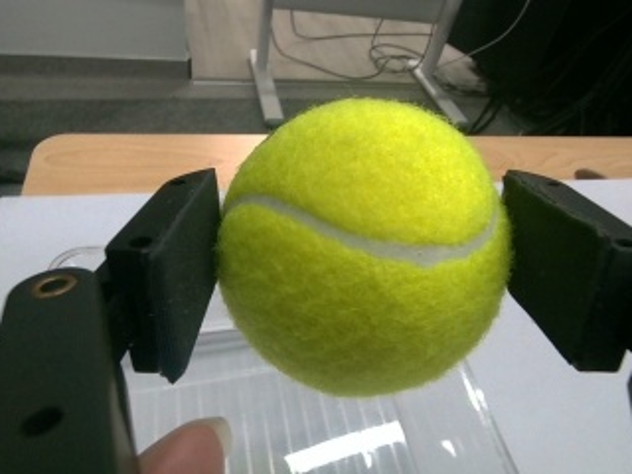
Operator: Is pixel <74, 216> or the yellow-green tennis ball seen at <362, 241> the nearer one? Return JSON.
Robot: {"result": "yellow-green tennis ball seen at <362, 241>"}
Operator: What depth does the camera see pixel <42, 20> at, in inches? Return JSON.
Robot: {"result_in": 59.9}
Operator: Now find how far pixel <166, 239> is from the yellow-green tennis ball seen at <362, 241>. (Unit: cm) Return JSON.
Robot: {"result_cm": 3.4}
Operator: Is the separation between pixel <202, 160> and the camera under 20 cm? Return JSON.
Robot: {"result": false}
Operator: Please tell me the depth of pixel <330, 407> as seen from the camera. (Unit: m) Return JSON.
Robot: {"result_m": 0.226}
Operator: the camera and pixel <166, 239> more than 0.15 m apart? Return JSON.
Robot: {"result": false}
